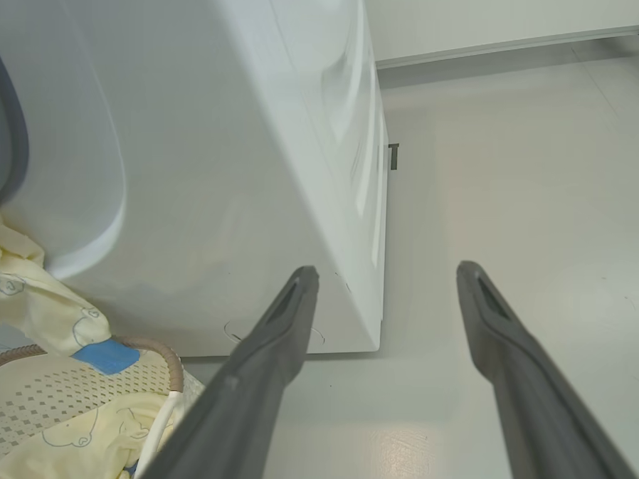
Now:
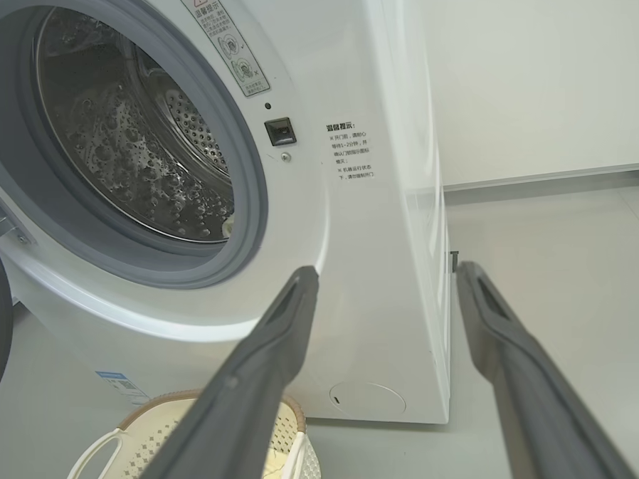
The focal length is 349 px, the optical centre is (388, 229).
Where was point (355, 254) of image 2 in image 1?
[163, 132]
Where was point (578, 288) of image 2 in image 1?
[533, 180]
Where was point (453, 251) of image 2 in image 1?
[392, 144]
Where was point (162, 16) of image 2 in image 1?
out of view
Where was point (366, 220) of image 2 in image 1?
[152, 57]
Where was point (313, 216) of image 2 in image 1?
[69, 61]
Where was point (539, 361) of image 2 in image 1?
on the gripper
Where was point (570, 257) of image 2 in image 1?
[526, 144]
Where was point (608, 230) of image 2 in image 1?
[571, 111]
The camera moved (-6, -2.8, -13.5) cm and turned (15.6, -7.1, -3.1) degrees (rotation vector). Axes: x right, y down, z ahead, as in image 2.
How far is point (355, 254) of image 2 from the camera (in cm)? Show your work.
In image 1: (163, 132)
Lens distortion: small
Corrected for the turn = (163, 132) rotated by (-15.6, 7.1, 3.1) degrees = (230, 223)
Parallax in x = 230 - 355 = -125 px
Pixels from centre = 230 - 388 = -158 px
Depth = (focal length × move right - pixels from centre × move ahead) / parallax = (349 × (-6) - (-158) × (-13.5)) / (-125) = (-2094 - 2133) / (-125) = -4227 / (-125) = 33.8 cm
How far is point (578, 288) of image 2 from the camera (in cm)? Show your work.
In image 1: (533, 180)
Lens distortion: small
Corrected for the turn = (533, 180) rotated by (-15.6, 7.1, 3.1) degrees = (587, 285)
Parallax in x = 587 - 578 = 9 px, too small to triangulate
Depth ≈ 68.2 cm
